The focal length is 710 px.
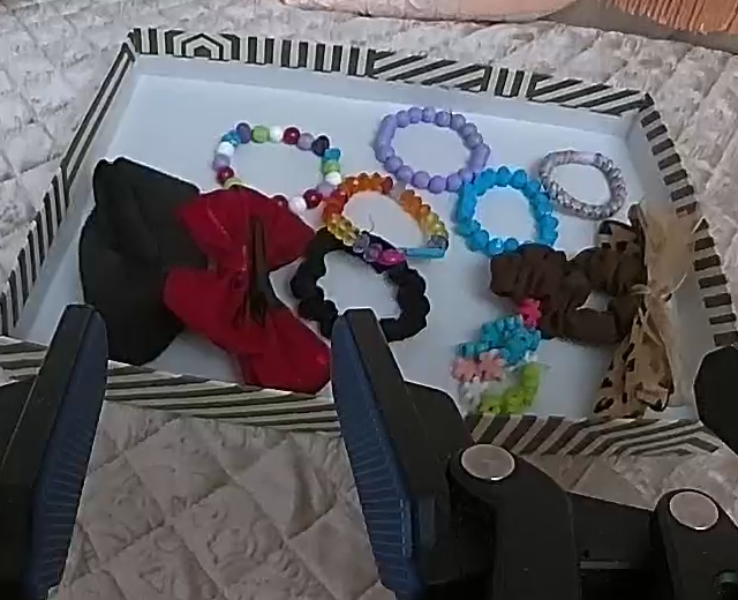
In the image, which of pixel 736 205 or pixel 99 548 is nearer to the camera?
pixel 99 548

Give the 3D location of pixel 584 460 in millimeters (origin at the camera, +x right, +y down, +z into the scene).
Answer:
(96, 73, 301)

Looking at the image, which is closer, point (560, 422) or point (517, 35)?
point (560, 422)

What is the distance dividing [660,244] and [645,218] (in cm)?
1.7

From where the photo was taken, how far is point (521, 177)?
0.394m

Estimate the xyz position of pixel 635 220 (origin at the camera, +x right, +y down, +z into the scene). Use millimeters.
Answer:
(141, -35, 353)

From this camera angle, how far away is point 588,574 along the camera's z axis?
3.06 inches

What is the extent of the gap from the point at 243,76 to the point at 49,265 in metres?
0.177

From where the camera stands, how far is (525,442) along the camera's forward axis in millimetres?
288

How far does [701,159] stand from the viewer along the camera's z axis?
17.48 inches

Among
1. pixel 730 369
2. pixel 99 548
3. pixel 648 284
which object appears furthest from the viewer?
pixel 648 284

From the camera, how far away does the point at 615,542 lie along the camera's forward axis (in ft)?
0.265

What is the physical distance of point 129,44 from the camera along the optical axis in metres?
0.379

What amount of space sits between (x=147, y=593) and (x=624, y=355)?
22.6cm

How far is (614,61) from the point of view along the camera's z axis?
50.5 cm

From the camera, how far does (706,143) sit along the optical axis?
456mm

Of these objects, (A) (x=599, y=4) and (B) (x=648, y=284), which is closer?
(B) (x=648, y=284)

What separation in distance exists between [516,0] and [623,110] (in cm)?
13.3

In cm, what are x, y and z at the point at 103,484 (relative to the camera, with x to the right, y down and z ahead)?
(-10.1, 7.6, 26.2)

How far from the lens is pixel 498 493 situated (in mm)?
82

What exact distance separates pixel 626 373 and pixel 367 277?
0.131 metres

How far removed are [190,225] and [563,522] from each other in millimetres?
260

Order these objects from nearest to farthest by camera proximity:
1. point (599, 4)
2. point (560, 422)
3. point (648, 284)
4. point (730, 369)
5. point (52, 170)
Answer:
point (730, 369) → point (560, 422) → point (648, 284) → point (52, 170) → point (599, 4)
